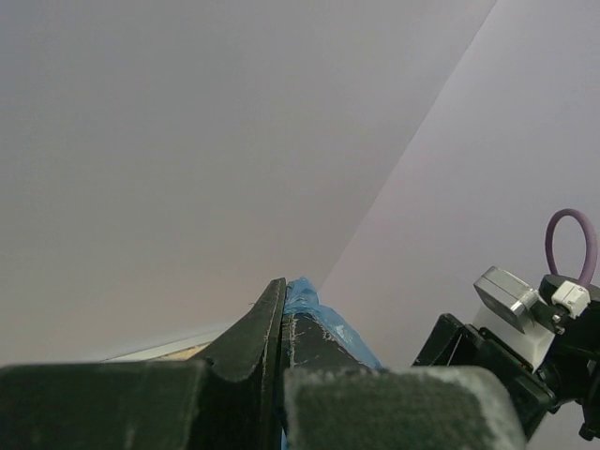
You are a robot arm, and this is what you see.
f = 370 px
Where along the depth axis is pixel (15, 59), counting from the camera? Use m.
About 0.338 m

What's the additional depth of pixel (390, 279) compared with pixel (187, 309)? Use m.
About 0.163 m

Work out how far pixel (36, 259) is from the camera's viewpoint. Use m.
About 0.460 m

